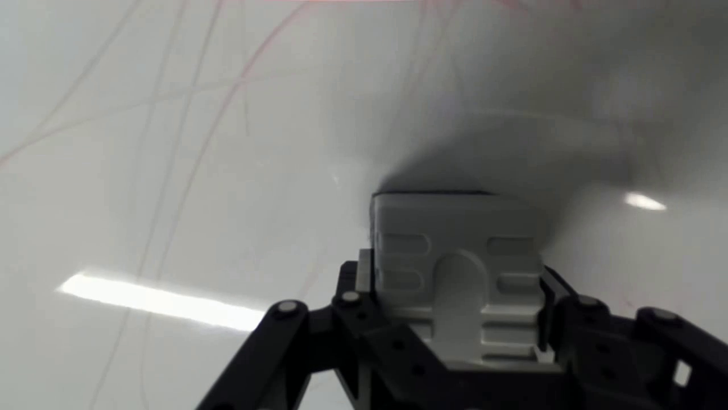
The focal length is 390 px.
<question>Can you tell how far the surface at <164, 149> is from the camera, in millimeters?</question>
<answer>164 mm</answer>
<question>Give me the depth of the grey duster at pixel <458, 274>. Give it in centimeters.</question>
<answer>12.7 cm</answer>
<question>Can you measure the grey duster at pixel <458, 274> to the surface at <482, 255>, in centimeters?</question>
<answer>1.0 cm</answer>
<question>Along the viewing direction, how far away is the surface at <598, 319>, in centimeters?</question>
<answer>10.9 cm</answer>
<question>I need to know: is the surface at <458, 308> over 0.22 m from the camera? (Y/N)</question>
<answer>N</answer>
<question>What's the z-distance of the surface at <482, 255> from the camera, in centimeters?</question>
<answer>12.7 cm</answer>
